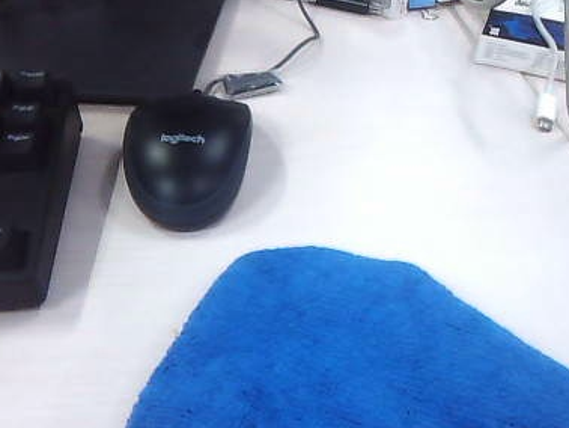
Estimate how far from the lens the point at (420, 58) is. Roughly 19.5 in from the viewpoint.
Looking at this photo, what's the depth of the point at (121, 139)? I'd estimate 15.5 in.
The point at (440, 216) and the point at (553, 14): which of them is farther from the lens? The point at (553, 14), by depth.
Is the point at (471, 3) nearer the camera than the point at (378, 210), or is it the reverse? Looks like the point at (378, 210).
